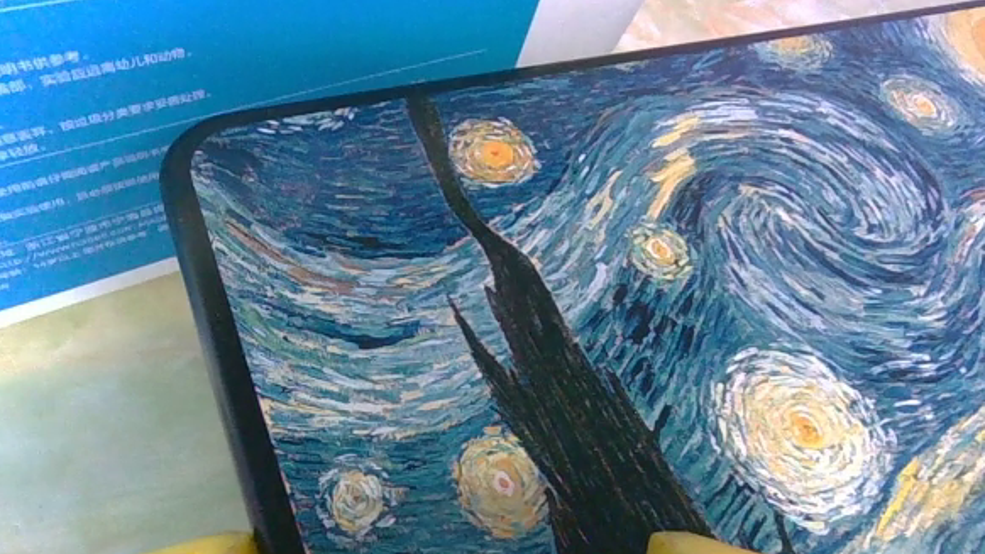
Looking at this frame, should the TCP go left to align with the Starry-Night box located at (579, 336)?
no

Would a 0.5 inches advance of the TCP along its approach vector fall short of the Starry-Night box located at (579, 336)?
yes

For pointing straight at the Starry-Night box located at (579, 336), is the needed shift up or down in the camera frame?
Head up to aim at the Starry-Night box located at (579, 336).

